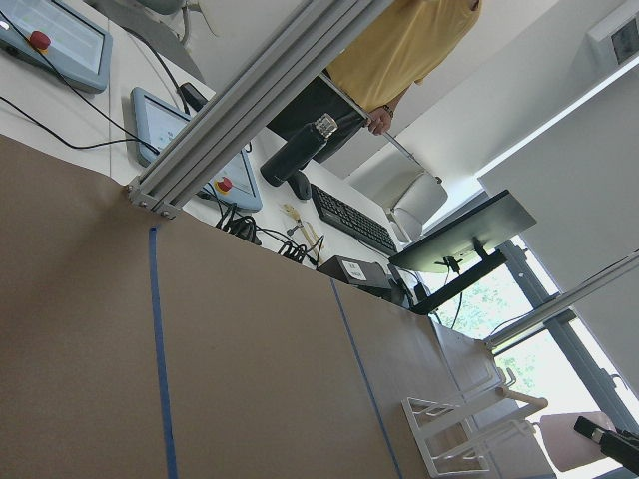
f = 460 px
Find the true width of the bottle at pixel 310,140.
Around 2.8 in.
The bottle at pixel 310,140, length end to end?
Around 9.0 in.
